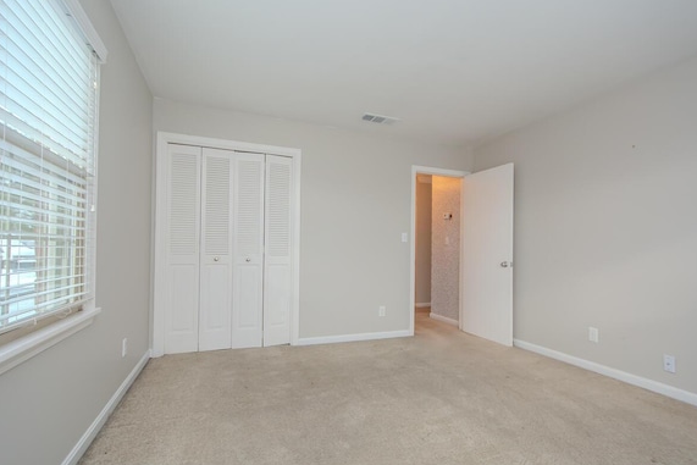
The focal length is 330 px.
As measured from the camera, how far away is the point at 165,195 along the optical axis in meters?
3.24

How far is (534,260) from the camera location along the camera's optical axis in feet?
11.7

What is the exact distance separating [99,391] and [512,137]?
4.41 metres

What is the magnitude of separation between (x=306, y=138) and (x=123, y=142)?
1850 mm

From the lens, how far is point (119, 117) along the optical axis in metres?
2.21

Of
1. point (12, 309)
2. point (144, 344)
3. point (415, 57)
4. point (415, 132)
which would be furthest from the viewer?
point (415, 132)

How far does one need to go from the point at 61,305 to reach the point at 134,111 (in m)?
1.73

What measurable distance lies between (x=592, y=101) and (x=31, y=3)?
387 cm

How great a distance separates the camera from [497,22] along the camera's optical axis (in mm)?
2077

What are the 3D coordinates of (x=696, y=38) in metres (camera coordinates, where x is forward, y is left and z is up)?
(2.21, -2.28, 1.27)

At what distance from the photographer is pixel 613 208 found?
9.44 ft

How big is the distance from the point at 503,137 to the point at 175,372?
4.26 metres

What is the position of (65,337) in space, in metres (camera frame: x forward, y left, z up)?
(1.47, 1.26, -0.47)

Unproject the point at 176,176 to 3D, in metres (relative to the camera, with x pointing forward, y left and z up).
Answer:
(3.31, 1.70, 0.55)

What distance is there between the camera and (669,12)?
1.97m

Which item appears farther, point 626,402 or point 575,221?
point 575,221

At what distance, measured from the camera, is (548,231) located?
3437 millimetres

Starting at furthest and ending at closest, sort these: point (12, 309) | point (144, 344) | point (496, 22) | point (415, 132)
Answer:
point (415, 132) → point (144, 344) → point (496, 22) → point (12, 309)

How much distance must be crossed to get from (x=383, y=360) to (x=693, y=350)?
231 cm

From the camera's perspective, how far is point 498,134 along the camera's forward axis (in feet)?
13.3

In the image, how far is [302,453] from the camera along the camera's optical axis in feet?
5.62

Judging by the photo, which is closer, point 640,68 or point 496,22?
point 496,22
